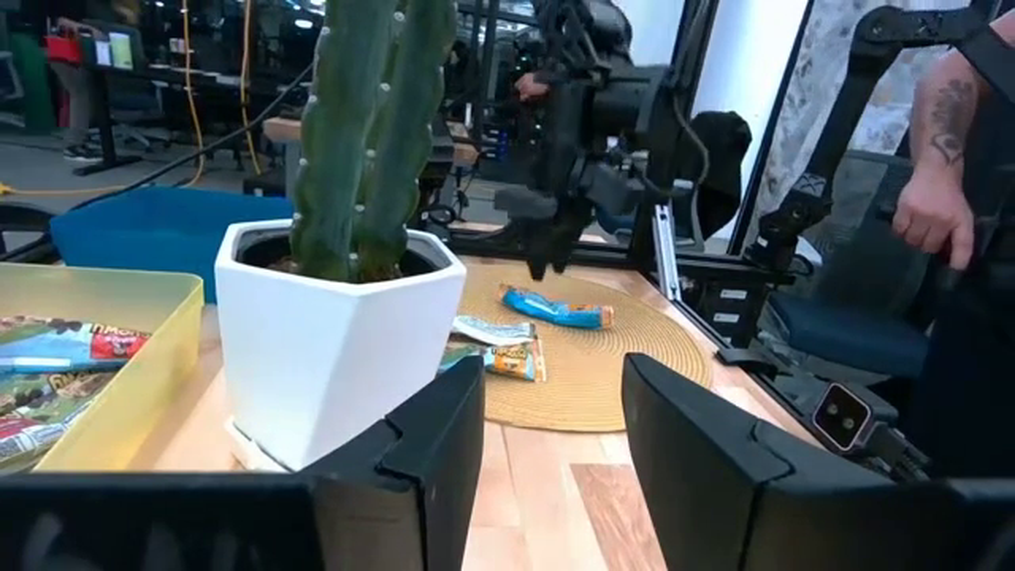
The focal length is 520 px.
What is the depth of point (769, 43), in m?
3.068
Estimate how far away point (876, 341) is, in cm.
169.6
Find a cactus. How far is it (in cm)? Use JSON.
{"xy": [386, 38], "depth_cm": 24.4}
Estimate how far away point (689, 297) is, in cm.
82.9
